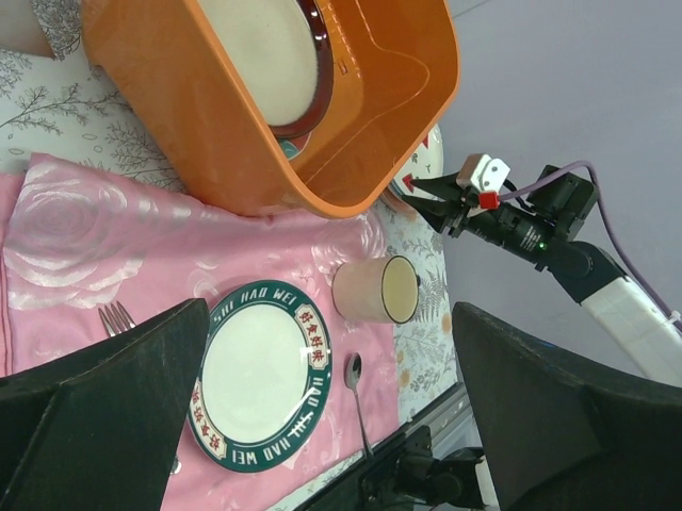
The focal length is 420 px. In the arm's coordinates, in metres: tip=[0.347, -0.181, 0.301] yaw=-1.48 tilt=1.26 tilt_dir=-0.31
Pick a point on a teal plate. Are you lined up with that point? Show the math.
Teal plate: pixel (263, 382)
Where the gripper would land if lowered straight down: (62, 322)
Error right in the image ~ 0.205 m
Error up in the image ~ -0.059 m
Image right, in the arm's axes = (cos(yaw), sin(yaw)) = (cos(-1.48), sin(-1.48)) = (0.091, -0.996)
Image up, in the arm's axes = (-sin(yaw), cos(yaw)) = (0.996, 0.091)
Move = error right * image right + error up * image up = 0.205 * (0.091, -0.996) + (-0.059) * (0.996, 0.091) = (-0.040, -0.210) m
Goal = tip + move = (0.347, -0.181) + (-0.040, -0.210) = (0.307, -0.391) m
Length of the move = sqrt((-0.040)**2 + (-0.210)**2) = 0.214 m
Lined up (within 0.02 m)? 0.214 >= 0.02, so no
